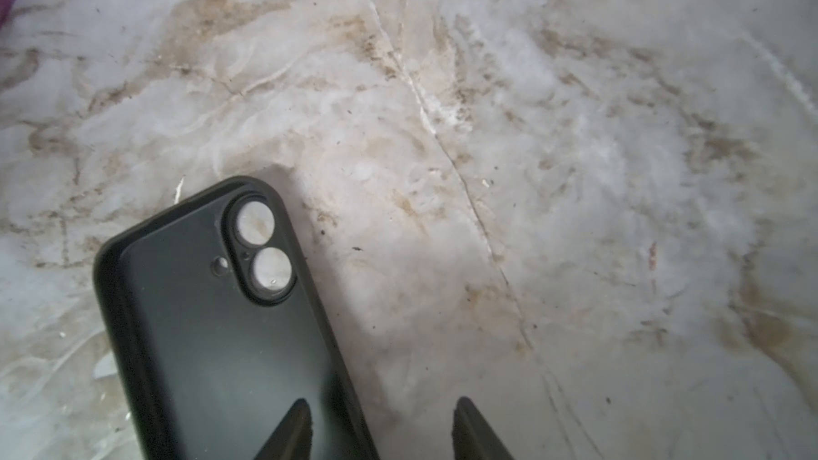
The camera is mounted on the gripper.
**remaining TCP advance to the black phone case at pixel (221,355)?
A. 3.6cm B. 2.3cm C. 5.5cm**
B. 2.3cm

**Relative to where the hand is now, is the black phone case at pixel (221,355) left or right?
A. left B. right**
A. left

